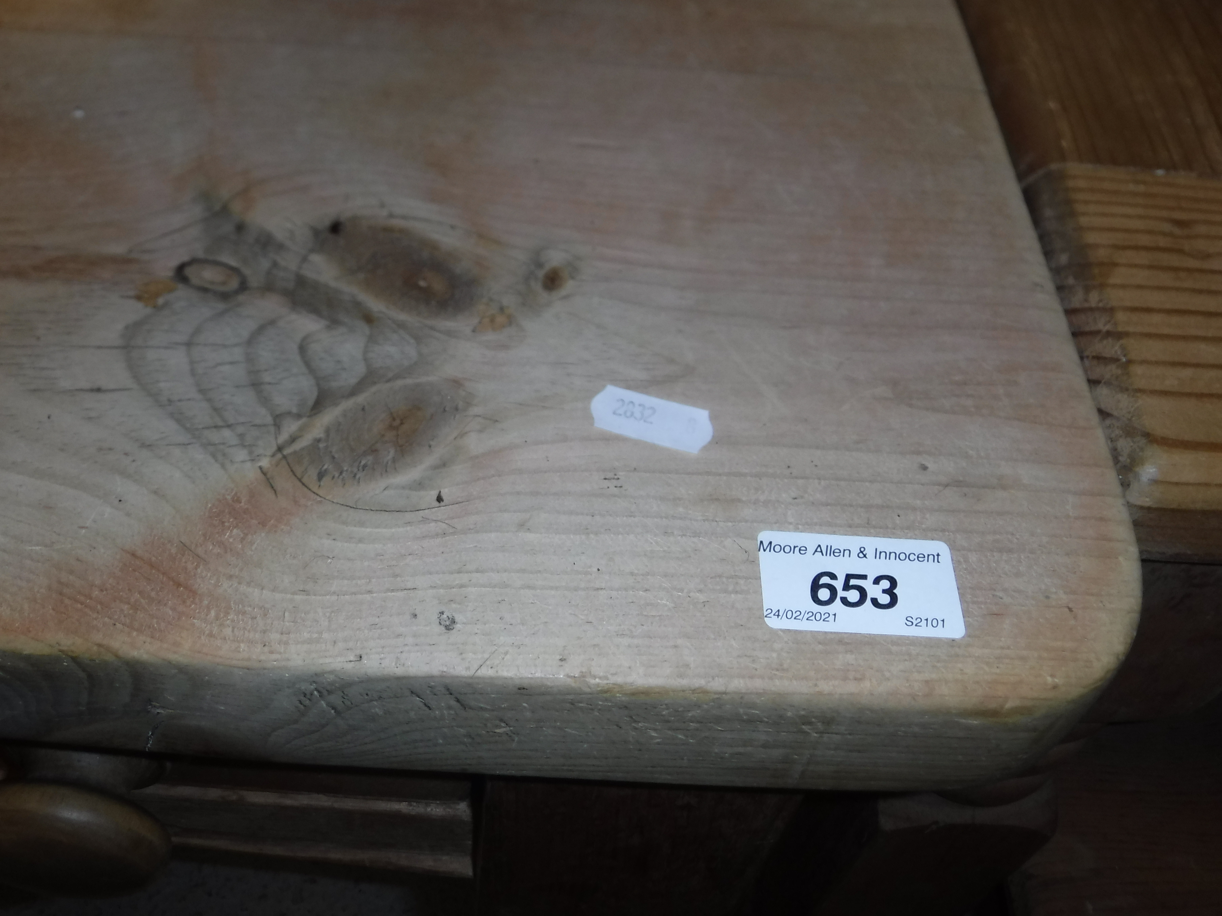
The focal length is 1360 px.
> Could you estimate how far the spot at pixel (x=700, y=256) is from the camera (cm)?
29.5 centimeters.
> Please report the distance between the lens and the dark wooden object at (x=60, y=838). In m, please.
0.284 meters.
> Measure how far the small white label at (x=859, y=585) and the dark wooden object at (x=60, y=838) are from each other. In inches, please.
6.8 inches.
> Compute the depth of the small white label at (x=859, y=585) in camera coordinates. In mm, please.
242 millimeters.
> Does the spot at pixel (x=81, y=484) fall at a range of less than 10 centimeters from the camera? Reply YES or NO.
NO.
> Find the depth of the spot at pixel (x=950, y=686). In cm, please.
23.6 centimeters.
